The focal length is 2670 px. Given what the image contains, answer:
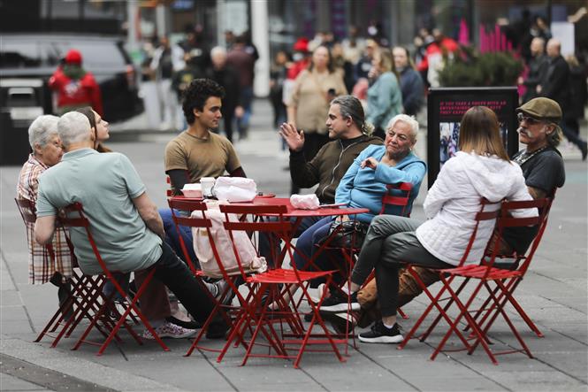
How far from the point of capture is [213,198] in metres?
15.6

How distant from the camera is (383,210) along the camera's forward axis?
16125 millimetres

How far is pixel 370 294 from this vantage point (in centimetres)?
1557

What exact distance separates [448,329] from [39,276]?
2.42 meters

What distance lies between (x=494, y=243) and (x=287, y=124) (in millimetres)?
2171

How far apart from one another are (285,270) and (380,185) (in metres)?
1.80

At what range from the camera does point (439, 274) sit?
14281mm

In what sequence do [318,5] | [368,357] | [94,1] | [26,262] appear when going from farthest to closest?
[318,5], [94,1], [26,262], [368,357]

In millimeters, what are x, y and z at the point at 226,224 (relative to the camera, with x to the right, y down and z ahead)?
(-352, 148, 13969)

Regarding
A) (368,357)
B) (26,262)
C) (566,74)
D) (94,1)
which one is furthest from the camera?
(94,1)

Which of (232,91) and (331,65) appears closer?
(331,65)

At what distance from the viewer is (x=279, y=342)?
14.3 m

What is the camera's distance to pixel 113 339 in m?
15.5

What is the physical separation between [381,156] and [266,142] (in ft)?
98.9

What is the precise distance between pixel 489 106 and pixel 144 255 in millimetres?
7548

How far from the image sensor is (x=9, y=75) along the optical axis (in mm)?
46062

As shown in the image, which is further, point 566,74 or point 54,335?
point 566,74

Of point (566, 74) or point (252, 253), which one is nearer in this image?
point (252, 253)

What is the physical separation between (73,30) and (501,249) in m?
44.6

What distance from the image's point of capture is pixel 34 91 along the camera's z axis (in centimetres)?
3956

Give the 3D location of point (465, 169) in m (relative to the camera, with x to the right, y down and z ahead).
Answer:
(0.92, -0.14, 14.29)

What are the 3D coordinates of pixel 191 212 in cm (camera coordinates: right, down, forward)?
(-60, 10, 1562)

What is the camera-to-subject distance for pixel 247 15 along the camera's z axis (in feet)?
247
